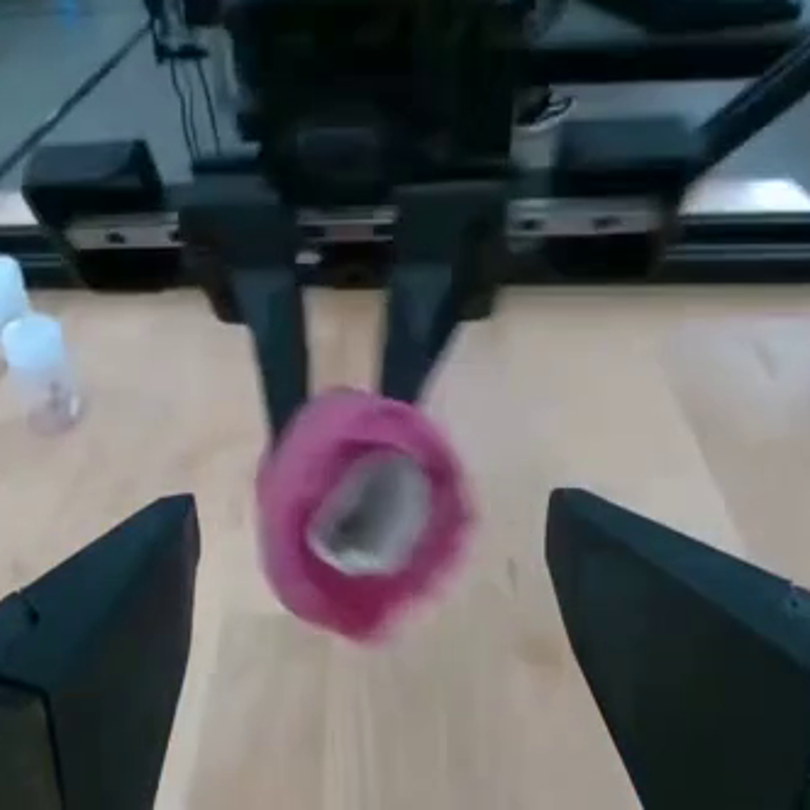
Can the hand, opened 2.1 inches, get around the pink roll at (362, 496)? Reply YES or NO. YES
i need the depth for the pink roll at (362, 496)
I need it in inches. A rough figure will do. Digits only. 6
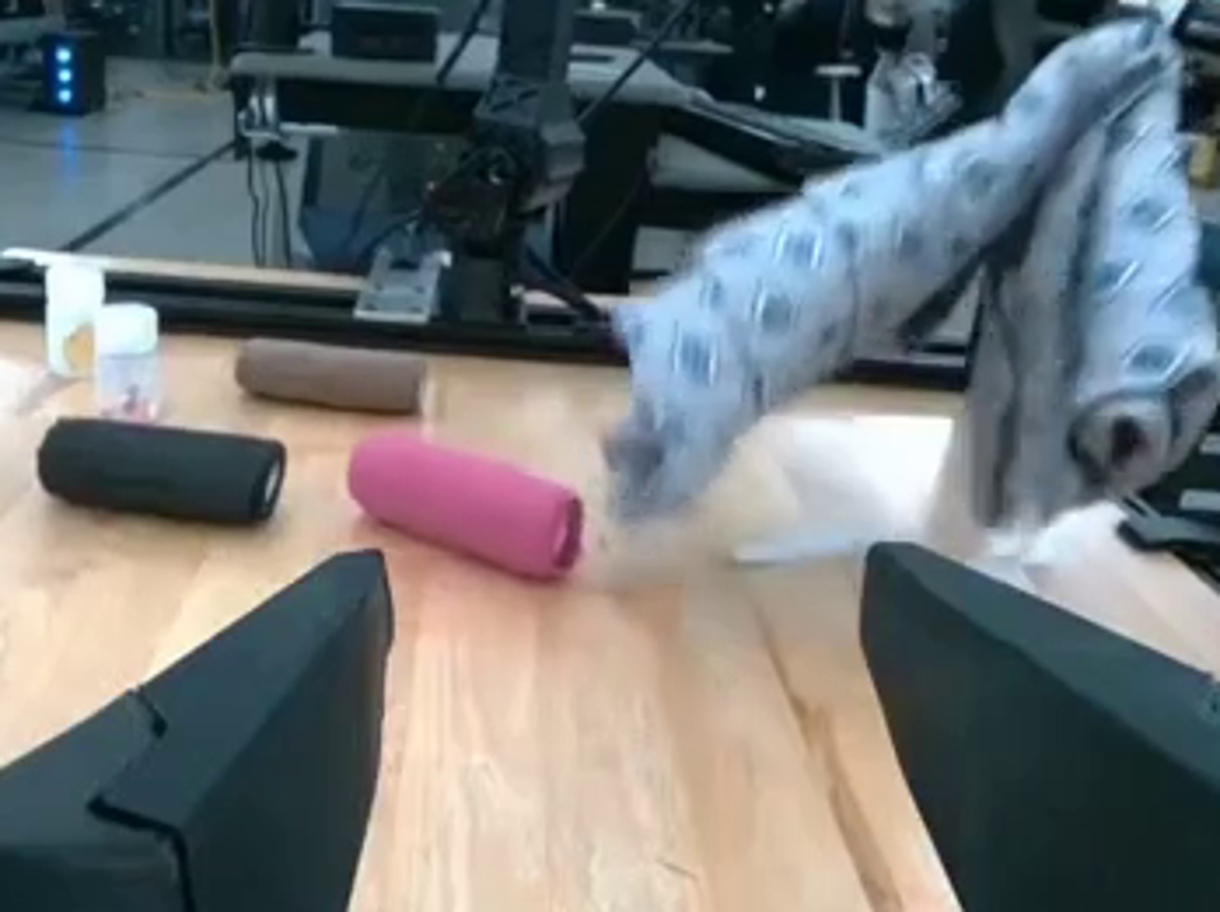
Can the hand, opened 0.8 inches, get around the black roll at (124, 466)? Reply YES or NO. NO
i need the depth for the black roll at (124, 466)
I need it in inches. A rough figure will do. Digits only. 20
